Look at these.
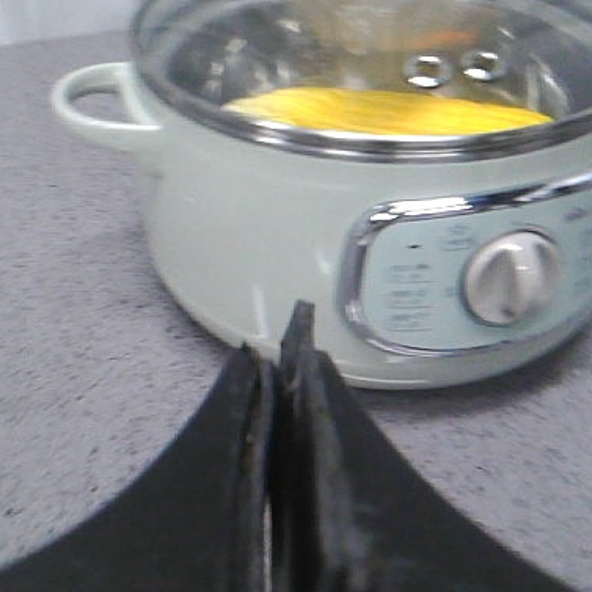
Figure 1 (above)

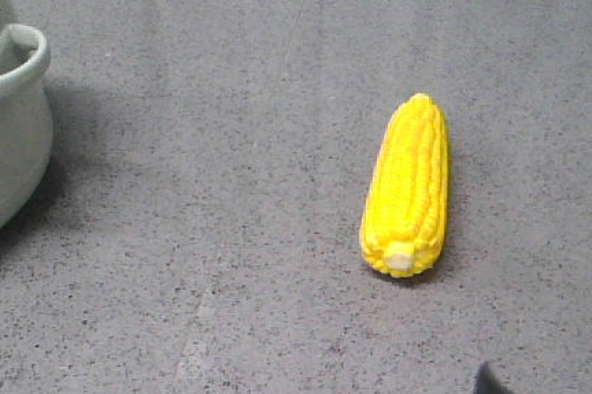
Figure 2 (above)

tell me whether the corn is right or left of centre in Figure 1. right
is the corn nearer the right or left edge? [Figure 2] right
